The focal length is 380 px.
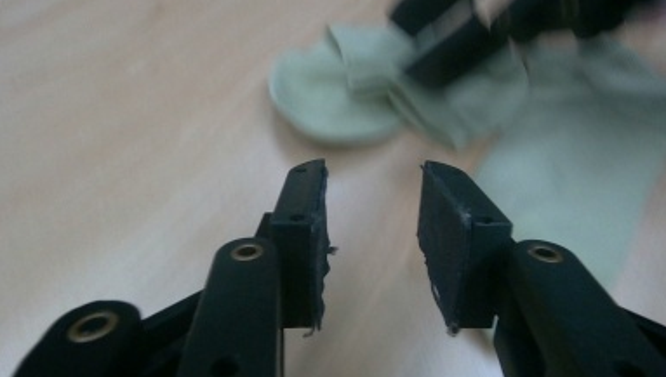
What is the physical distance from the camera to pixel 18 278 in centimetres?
15.3

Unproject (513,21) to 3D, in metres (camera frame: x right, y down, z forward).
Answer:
(0.063, -0.058, 0.128)

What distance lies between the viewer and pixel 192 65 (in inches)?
8.60

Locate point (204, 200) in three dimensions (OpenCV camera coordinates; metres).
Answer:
(-0.058, 0.006, 0.172)

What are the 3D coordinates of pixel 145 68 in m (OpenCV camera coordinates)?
(-0.108, -0.069, 0.216)

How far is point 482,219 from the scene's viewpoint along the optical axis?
0.08 m

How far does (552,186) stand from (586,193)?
16 millimetres

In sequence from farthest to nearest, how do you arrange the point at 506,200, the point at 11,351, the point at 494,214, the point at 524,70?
the point at 524,70 > the point at 506,200 > the point at 11,351 > the point at 494,214

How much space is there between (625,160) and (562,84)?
0.183ft

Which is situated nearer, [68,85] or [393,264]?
[393,264]

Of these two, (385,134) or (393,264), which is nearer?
(393,264)

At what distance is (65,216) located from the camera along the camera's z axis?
168mm

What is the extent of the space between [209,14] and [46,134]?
0.12 metres

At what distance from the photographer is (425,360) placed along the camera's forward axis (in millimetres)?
139

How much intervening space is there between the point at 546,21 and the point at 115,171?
190 mm

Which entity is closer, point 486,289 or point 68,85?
point 486,289

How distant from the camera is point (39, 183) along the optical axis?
0.18 meters

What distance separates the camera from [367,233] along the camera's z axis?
0.541 ft

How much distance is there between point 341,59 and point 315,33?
1.36 inches

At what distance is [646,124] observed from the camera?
19.7 cm

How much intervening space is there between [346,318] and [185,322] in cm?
8.8

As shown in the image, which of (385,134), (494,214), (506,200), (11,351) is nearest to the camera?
(494,214)

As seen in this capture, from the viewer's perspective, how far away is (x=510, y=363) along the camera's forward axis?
0.07m
